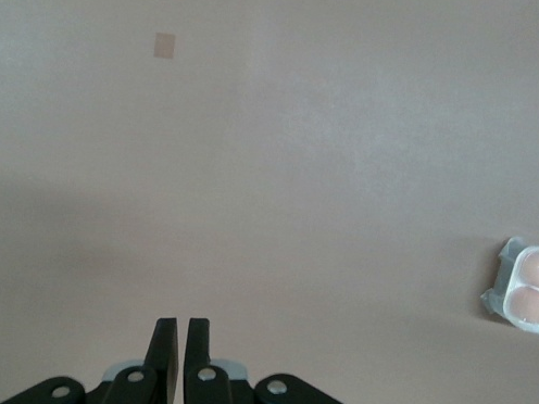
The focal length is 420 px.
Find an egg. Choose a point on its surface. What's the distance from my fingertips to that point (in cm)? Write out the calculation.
Where the fingertips would meet: at (183, 343), depth ≈ 16.4 cm
Egg: at (538, 265), depth ≈ 49.0 cm
Forward = object depth − fingertip depth = 49.0 − 16.4 = 32.6 cm
Right of the fingertips ≈ 39.6 cm
Down from the fingertips ≈ 3.4 cm
Straight-line distance = √(forward² + right² + down²) = √(32.6² + 39.6² + 3.4²) = 51.4 cm
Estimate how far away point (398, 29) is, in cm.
51.1
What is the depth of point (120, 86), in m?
0.512
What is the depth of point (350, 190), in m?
0.527
